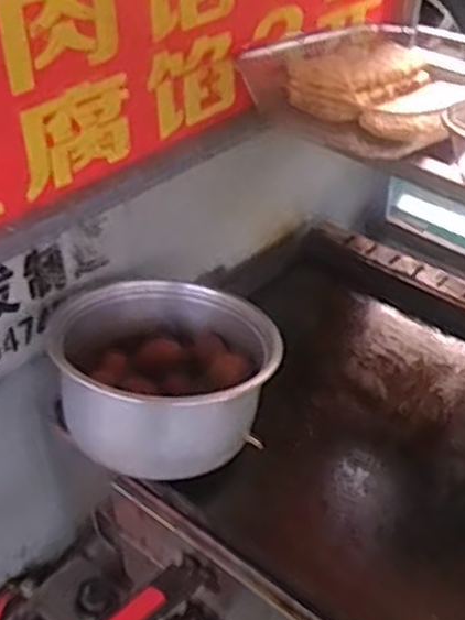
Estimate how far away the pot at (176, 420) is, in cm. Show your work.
Edge pixels: (44, 349), (283, 349)
Real size ≈ 26.8 cm
Apparent size = 283 - 44 = 239 px
Focal length ≈ 810 px
Depth = focal length * real size / apparent size = 810 * 26.8 / 239 = 90.8 cm
